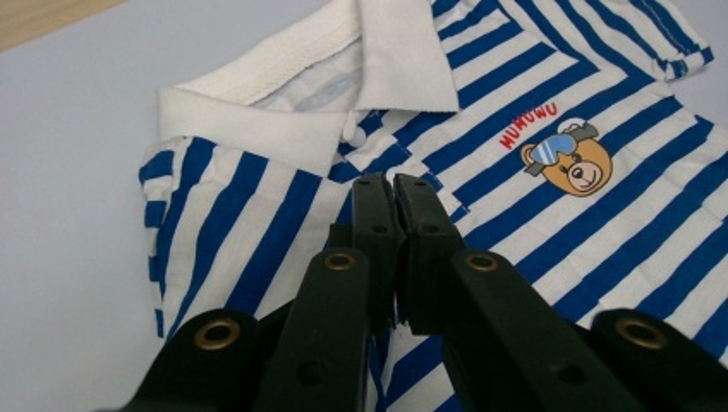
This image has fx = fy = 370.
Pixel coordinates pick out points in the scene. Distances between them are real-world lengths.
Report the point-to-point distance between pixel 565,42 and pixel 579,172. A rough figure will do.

The distance is about 8 centimeters.

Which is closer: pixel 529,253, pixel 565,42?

Closer: pixel 529,253

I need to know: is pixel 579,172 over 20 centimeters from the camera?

no

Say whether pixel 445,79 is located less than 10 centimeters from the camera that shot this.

no

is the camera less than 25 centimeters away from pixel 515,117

yes

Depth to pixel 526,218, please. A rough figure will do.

Depth: 15 centimeters.

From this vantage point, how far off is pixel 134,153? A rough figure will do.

Around 16 centimeters.

